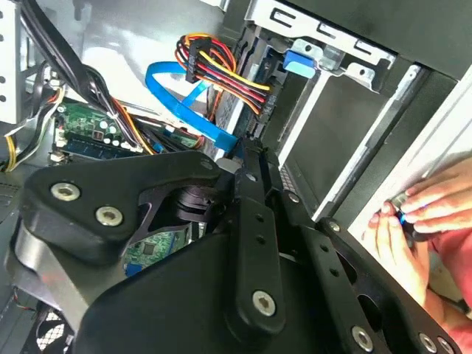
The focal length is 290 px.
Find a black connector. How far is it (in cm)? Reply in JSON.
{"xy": [199, 44], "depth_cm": 15.9}
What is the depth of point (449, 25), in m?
0.141
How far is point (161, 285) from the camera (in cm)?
6.4
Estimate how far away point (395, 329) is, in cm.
8.3
